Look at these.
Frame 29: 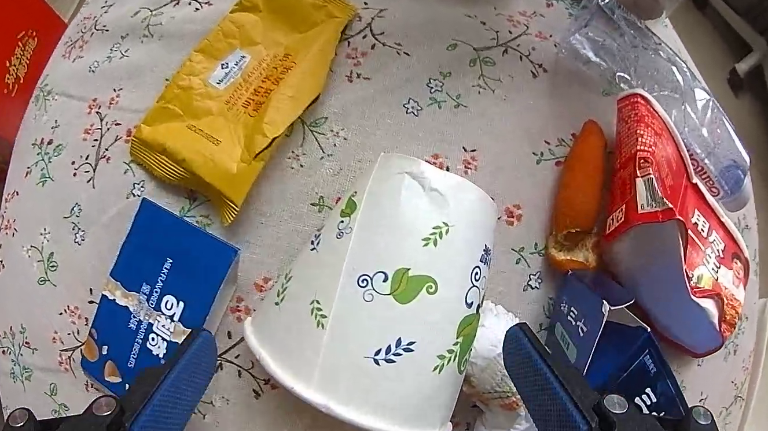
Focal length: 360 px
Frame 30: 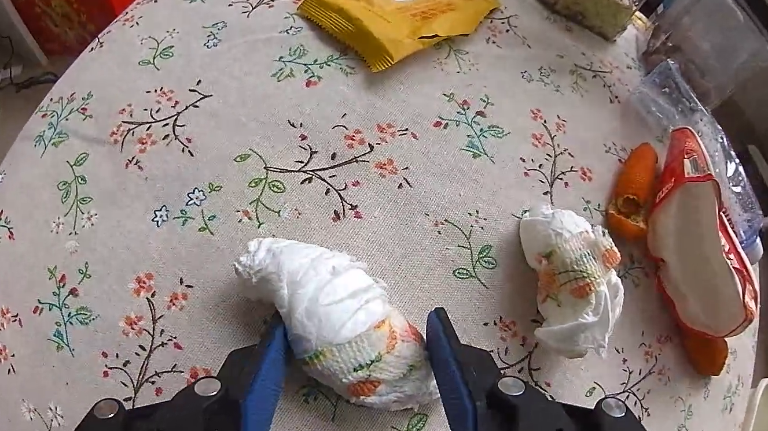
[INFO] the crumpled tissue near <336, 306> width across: 37 mm.
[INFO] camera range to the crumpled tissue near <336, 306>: 105 mm.
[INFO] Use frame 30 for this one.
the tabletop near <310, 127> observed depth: 157 mm.
